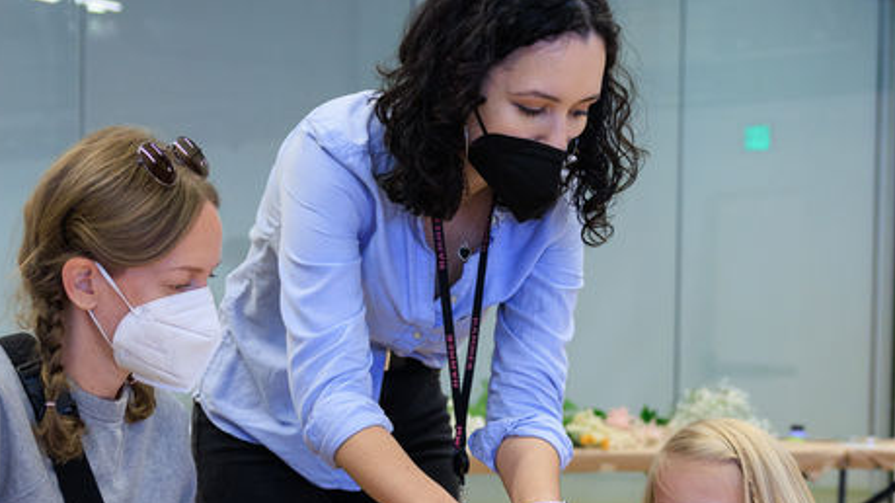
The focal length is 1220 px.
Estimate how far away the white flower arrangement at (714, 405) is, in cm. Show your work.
Edges: (668, 422), (770, 423)
True size ~ 39.9 cm
Apparent size = sqrt((770 - 668)**2 + (423 - 422)**2) = 102 px
Distance from the camera = focal length * true size / apparent size = 1220 * 39.9 / 102 = 477.2 cm
